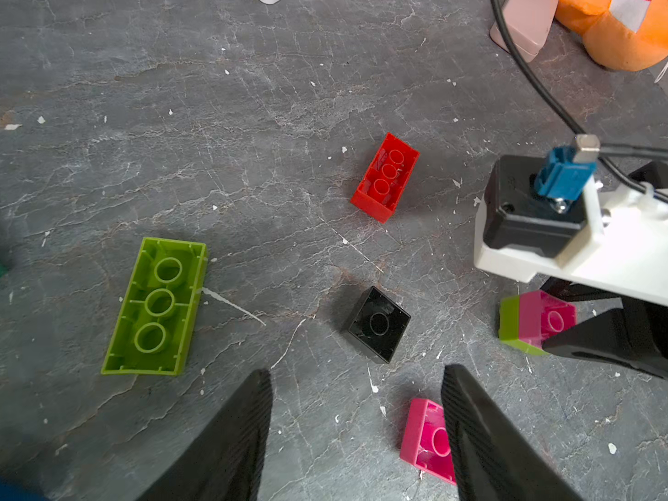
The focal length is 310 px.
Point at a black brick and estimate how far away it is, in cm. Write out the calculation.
Position in the image: (377, 323)
Edge pixels: (355, 306), (399, 343)
Size in pixels = √((399 - 355)² + (343 - 306)²) = 57 px
Actual size ≈ 3.5 cm
Depth = focal length × actual size / size in pixels = 310 × 3.5 / 57 = 19.0 cm
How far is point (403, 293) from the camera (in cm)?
22.9
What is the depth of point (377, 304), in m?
0.20
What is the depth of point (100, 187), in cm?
19.3
